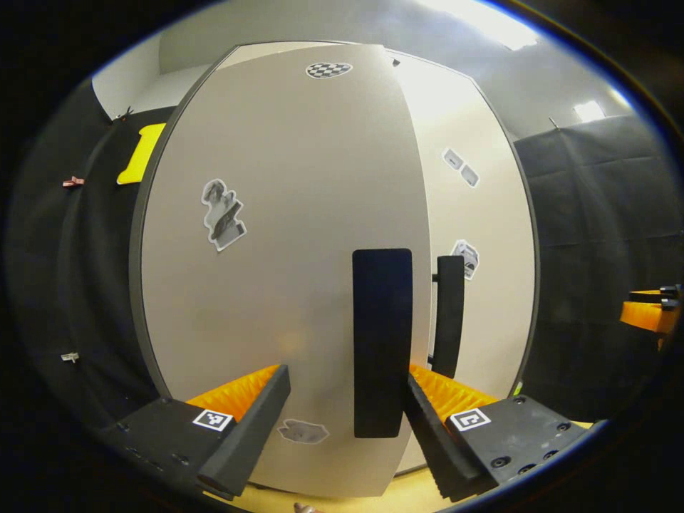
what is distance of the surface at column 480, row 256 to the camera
around 22.8 centimetres
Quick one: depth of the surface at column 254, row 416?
around 7.2 centimetres
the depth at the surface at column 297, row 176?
around 15.9 centimetres
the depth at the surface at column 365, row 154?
around 16.1 centimetres
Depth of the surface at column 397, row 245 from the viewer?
around 15.4 centimetres
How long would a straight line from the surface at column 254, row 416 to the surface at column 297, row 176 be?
around 17.3 centimetres
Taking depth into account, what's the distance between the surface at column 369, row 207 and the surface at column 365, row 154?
around 5.1 centimetres
